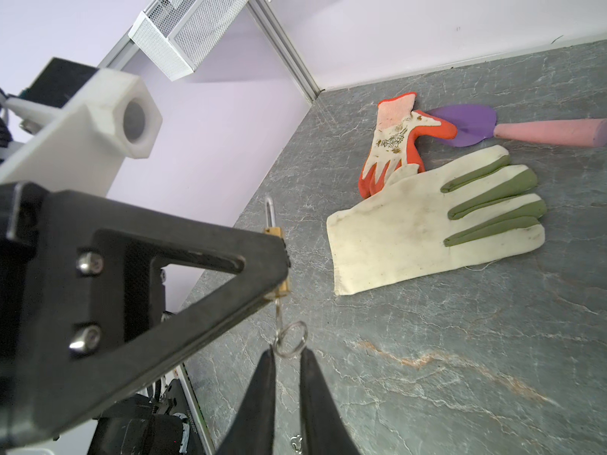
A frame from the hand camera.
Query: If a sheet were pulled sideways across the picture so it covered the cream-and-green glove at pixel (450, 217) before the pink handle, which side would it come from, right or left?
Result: left
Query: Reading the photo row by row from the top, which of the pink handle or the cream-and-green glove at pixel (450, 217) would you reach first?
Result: the pink handle
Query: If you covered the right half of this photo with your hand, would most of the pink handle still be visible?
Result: no
